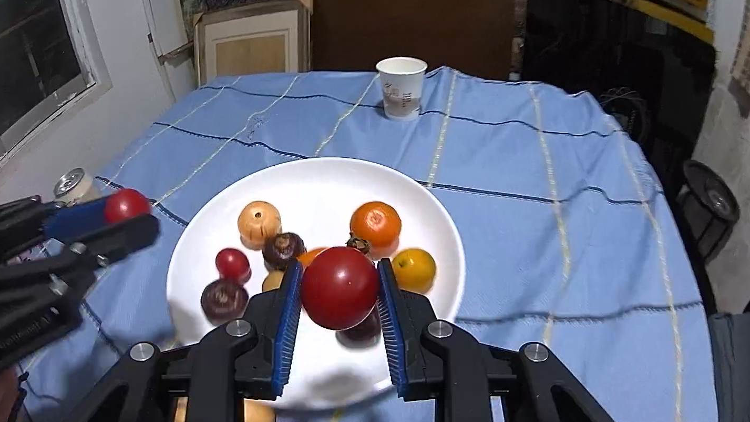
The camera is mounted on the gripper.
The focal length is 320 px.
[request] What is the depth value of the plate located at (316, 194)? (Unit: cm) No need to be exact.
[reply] 35 centimetres
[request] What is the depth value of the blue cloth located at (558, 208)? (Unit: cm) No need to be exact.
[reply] 30 centimetres
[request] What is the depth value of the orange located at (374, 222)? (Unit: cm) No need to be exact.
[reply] 27 centimetres
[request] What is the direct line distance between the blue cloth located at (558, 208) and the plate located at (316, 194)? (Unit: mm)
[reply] 275 millimetres
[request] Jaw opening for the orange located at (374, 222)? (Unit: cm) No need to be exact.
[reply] 4 centimetres
